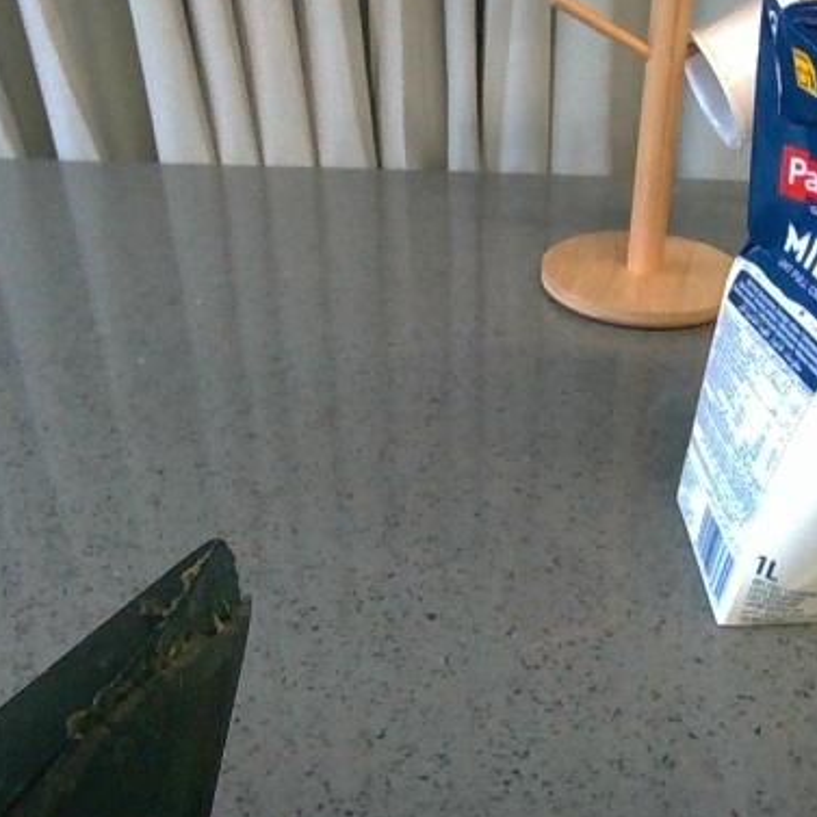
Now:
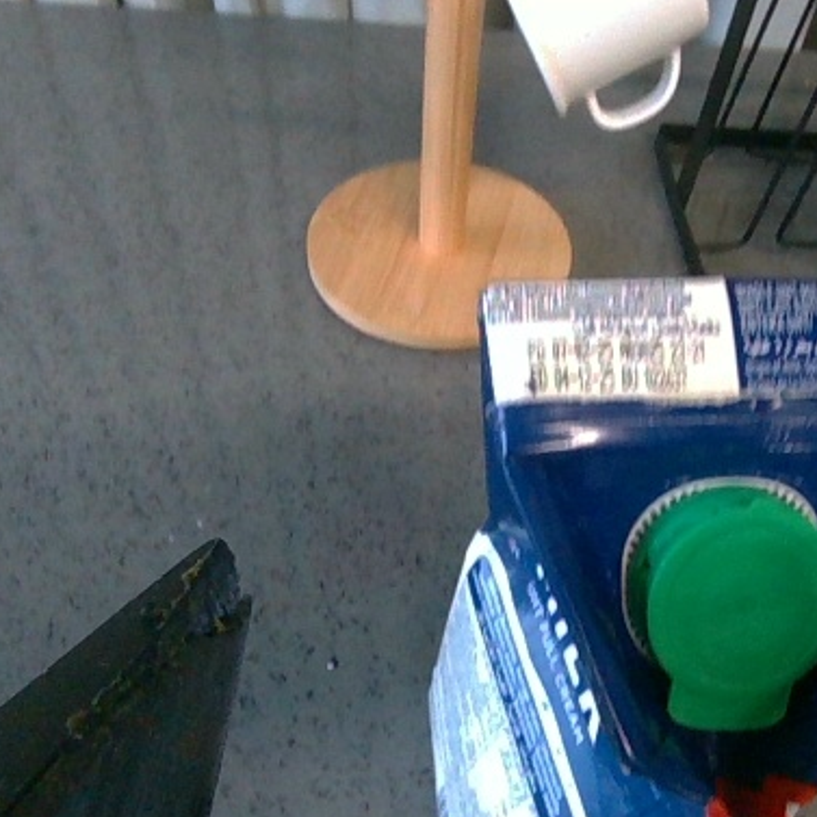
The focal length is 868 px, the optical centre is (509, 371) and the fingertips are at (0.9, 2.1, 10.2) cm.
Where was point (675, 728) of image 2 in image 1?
out of view
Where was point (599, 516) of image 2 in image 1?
out of view
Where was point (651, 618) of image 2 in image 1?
out of view
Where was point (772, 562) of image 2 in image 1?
out of view
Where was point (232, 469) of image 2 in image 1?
[502, 383]
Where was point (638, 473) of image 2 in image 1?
out of view
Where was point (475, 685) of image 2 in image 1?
[740, 358]
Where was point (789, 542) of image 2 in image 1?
out of view
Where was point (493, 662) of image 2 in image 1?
[755, 325]
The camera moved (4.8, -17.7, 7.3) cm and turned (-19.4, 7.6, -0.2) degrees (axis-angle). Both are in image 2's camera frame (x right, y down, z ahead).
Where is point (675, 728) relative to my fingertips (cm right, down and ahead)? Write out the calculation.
In image 1: out of view, so can't triangulate
Estimated depth: about 12.0 cm
Right of the camera = (x - centre x) * depth / focal length = (675 - 509) * 12.0 / 868 = 2.3 cm
Down from the camera = (y - centre y) * depth / focal length = (728 - 371) * 12.0 / 868 = 4.9 cm
Offset = (right, down, depth) - fingertips = (2.3, 4.9, 12.0) - (0.9, 2.1, 10.2) = (1.4, 2.8, 1.8) cm
If I closed now, would that point be between the fingertips? no
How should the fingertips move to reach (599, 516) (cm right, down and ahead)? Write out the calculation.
In image 1: out of view, so can't triangulate
Estimated depth: about 12.3 cm
Right of the camera = (x - centre x) * depth / focal length = (599 - 509) * 12.3 / 868 = 1.3 cm
Down from the camera = (y - centre y) * depth / focal length = (516 - 371) * 12.3 / 868 = 2.1 cm
Offset = (right, down, depth) - fingertips = (1.3, 2.1, 12.3) - (0.9, 2.1, 10.2) = (0.4, 0.0, 2.1) cm
If I closed now, would that point be between the fingertips? no
